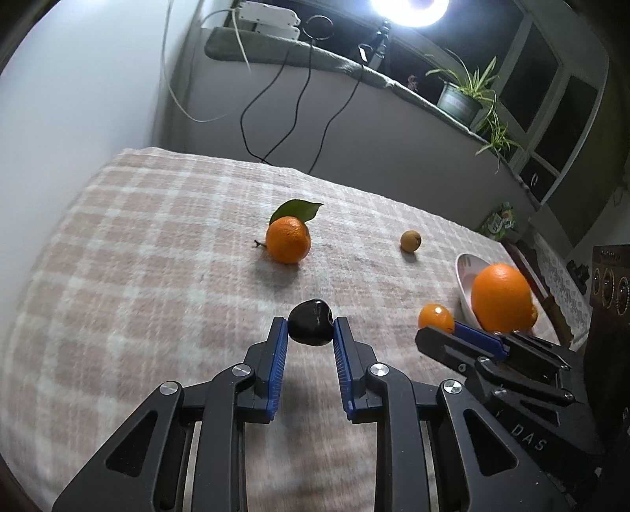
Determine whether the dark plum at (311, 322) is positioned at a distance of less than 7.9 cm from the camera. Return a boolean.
False
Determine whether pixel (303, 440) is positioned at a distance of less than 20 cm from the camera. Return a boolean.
True
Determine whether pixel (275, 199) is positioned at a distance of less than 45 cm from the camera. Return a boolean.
True
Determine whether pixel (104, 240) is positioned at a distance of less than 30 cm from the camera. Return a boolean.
True
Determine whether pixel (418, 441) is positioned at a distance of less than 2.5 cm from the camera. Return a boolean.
False
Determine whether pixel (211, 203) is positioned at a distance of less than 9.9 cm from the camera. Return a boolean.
False
